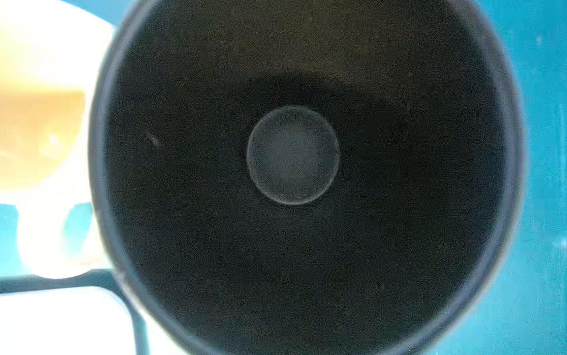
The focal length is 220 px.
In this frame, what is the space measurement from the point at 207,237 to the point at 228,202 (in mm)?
22

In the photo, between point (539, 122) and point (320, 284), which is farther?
point (539, 122)

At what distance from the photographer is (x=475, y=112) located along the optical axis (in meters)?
0.060

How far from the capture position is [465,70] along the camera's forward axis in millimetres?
59

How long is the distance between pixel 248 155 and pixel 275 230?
0.048 meters

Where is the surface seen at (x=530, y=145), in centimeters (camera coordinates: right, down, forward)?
(22.2, -2.7, 19.9)

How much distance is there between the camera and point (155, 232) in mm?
66

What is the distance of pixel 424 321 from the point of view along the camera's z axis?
58 mm

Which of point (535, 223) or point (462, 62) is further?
point (535, 223)

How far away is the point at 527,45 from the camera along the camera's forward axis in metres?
0.190

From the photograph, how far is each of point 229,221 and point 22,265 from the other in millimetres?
226

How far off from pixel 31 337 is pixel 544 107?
485 mm

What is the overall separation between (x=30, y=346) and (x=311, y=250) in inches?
10.60

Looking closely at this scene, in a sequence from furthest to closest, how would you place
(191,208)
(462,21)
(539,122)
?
1. (539,122)
2. (191,208)
3. (462,21)

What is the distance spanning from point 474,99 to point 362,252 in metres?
0.059

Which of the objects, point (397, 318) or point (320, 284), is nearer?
point (397, 318)

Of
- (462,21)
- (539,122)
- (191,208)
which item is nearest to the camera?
(462,21)

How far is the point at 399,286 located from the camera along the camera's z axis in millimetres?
70

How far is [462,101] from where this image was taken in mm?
62

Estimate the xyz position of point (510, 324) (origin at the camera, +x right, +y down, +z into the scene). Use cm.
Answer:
(20.7, 12.6, 21.6)

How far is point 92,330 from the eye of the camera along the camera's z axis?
7.87 inches

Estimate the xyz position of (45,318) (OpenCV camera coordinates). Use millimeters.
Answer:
(-203, 112, 198)

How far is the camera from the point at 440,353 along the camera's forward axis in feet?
0.710
